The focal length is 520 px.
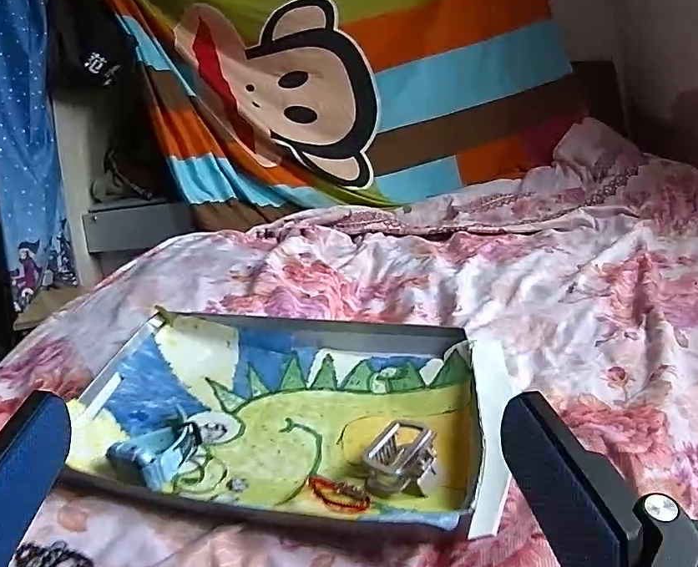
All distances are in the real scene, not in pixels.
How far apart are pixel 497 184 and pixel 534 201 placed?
0.609 feet

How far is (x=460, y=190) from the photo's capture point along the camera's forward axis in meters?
1.58

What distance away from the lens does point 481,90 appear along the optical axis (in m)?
1.64

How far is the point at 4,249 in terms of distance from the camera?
3.362 ft

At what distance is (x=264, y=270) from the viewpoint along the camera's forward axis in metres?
0.75

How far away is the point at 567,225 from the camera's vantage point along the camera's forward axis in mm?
1172

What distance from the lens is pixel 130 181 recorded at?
149.1cm

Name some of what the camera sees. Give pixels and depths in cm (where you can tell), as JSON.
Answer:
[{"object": "silver metal watch band", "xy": [397, 458]}, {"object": "striped monkey-print blanket", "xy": [344, 36], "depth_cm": 158.2}, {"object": "grey tray", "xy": [277, 324], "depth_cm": 55.7}, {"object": "light-blue watch", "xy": [151, 453], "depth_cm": 36.7}, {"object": "red string bracelet", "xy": [341, 494]}]

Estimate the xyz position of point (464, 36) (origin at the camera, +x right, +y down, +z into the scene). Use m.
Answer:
(0.422, -0.839, 1.601)

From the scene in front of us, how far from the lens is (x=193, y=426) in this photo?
0.41 meters

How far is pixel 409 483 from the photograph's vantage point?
371 millimetres

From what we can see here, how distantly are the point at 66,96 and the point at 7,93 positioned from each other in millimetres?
346

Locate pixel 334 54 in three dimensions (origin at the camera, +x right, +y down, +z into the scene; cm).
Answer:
(-3.4, -76.3, 160.2)

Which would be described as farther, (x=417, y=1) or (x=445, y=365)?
(x=417, y=1)

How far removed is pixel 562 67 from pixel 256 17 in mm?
1068

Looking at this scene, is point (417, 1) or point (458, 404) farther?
point (417, 1)

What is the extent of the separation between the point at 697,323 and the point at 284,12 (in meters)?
1.51

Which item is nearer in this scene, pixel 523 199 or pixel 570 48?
pixel 523 199
